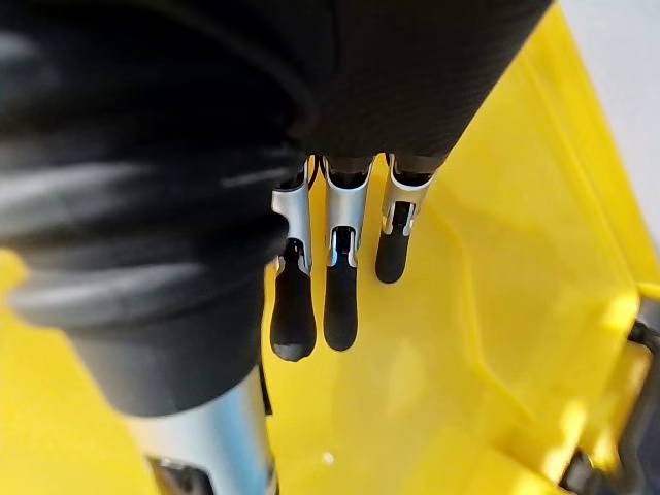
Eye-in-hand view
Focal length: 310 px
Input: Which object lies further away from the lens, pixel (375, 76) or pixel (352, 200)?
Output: Pixel (352, 200)
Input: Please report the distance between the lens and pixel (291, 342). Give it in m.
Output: 0.108 metres
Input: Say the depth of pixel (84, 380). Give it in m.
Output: 0.107 metres
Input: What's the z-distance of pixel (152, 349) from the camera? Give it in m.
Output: 0.054 metres
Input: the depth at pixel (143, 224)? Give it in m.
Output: 0.047 metres
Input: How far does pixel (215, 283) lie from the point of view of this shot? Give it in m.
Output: 0.053 metres
